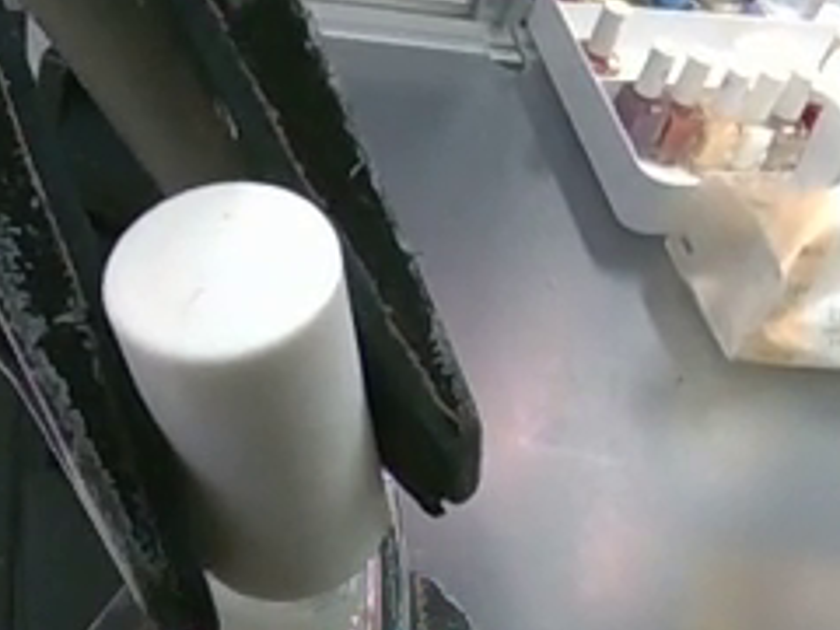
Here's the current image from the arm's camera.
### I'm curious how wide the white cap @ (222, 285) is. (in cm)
1.6

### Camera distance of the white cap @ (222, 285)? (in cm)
9.7

